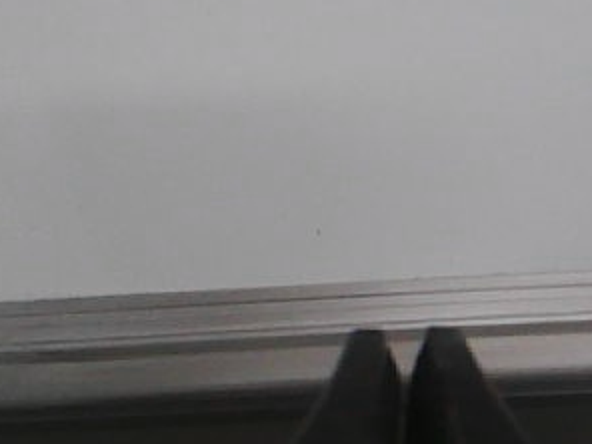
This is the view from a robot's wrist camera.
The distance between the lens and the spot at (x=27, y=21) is 0.198 metres.
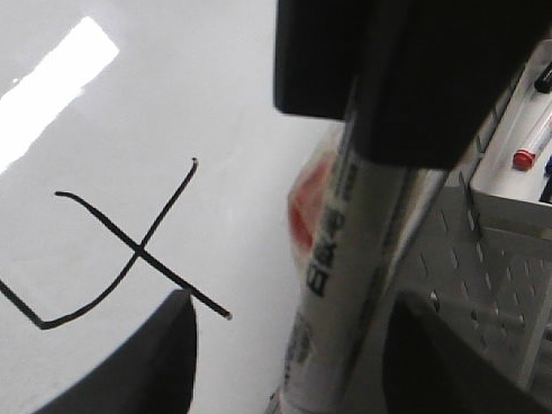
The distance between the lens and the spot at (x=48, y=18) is 0.237 metres.
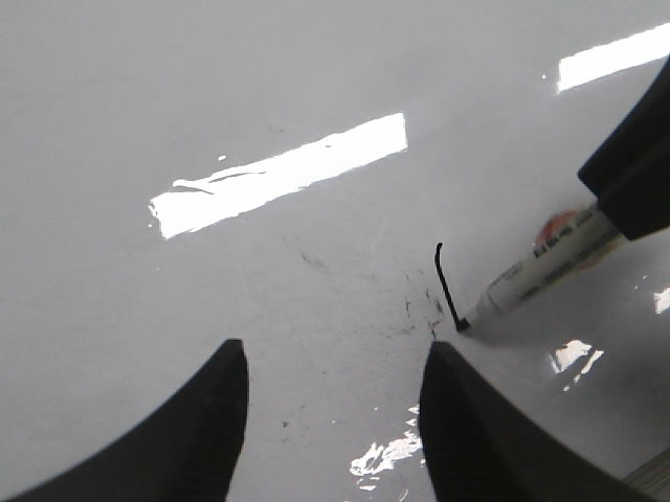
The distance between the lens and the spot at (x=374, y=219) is 0.257 metres.
